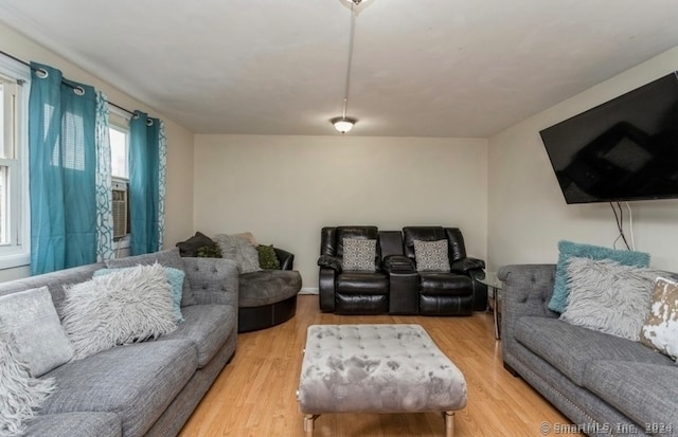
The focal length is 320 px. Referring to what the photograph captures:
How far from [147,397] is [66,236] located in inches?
59.4

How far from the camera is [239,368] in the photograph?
250cm

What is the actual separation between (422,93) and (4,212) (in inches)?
128

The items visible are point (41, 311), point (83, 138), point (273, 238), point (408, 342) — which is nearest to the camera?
point (41, 311)

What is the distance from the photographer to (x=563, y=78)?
105 inches

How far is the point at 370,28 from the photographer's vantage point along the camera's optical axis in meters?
1.94

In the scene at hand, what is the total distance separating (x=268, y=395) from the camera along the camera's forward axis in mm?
2141

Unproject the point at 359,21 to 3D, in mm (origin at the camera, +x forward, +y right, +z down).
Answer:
(1880, 120, -1146)

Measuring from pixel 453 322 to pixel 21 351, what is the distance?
11.7 ft

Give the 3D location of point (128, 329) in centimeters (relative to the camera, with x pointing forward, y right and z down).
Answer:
(181, -118, 62)

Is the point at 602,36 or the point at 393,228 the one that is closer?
the point at 602,36

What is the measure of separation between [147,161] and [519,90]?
3639 millimetres

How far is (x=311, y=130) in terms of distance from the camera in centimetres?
446

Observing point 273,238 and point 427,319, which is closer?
point 427,319

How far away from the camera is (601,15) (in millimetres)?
1811

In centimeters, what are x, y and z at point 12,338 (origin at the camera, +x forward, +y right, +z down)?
(131, -133, 49)

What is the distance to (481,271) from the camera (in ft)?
12.7

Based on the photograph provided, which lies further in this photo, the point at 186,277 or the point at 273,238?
the point at 273,238

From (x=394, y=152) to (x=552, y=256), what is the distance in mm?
2449

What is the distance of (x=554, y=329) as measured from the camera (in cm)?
204

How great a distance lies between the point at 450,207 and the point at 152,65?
4067 mm

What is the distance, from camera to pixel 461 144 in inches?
191

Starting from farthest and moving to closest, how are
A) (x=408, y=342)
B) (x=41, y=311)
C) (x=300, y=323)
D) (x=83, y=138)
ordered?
(x=300, y=323) > (x=83, y=138) > (x=408, y=342) > (x=41, y=311)
